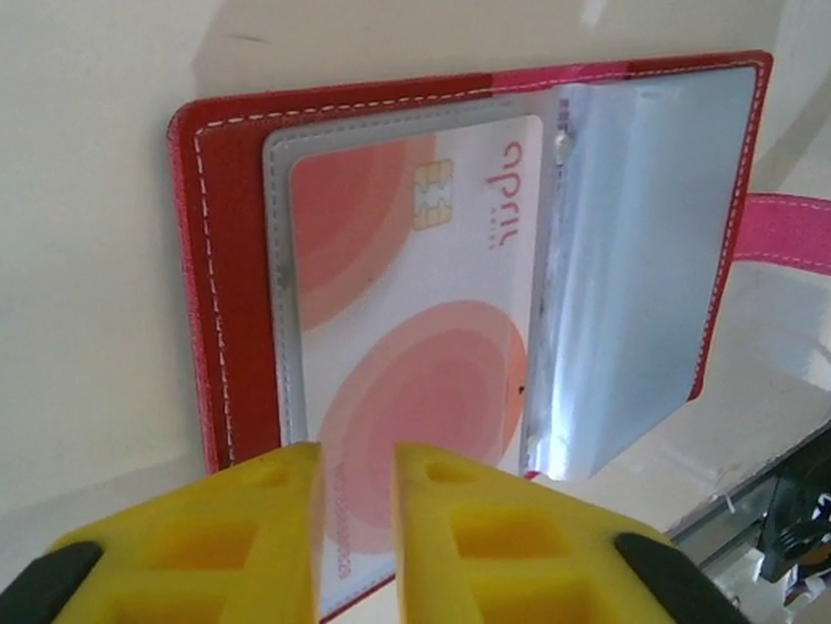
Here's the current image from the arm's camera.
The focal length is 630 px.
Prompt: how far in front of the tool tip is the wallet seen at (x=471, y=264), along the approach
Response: 32 mm

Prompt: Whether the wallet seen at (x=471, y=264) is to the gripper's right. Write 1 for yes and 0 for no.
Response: 1

